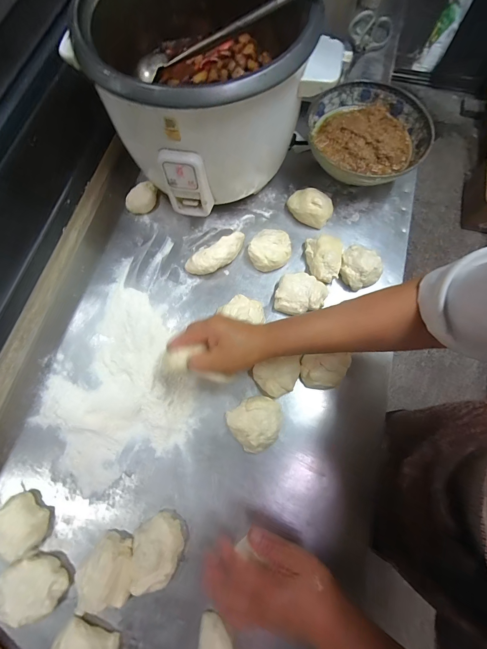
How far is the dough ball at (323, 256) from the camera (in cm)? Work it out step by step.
Edge pixels: (324, 234), (324, 283)
True size ≈ 8.7 cm
Apparent size = 283 − 234 = 49 px
Focal length ≈ 300 px
Distance from the camera = focal length × true size ÷ apparent size = 300 × 8.7 ÷ 49 = 53.3 cm
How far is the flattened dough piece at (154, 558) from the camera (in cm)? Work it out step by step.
Edge pixels: (161, 511), (155, 591)
True size ≈ 10.7 cm
Apparent size = √((161 − 155)² + (591 − 511)²) = 80 px
Distance from the camera = focal length × true size ÷ apparent size = 300 × 10.7 ÷ 80 = 40.1 cm
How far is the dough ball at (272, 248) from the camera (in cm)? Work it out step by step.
Edge pixels: (247, 250), (291, 250)
True size ≈ 7.9 cm
Apparent size = 291 − 247 = 44 px
Distance from the camera = focal length × true size ÷ apparent size = 300 × 7.9 ÷ 44 = 53.9 cm
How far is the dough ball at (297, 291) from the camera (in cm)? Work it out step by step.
Edge pixels: (274, 294), (327, 294)
True size ≈ 9.2 cm
Apparent size = 327 − 274 = 53 px
Distance from the camera = focal length × true size ÷ apparent size = 300 × 9.2 ÷ 53 = 52.1 cm
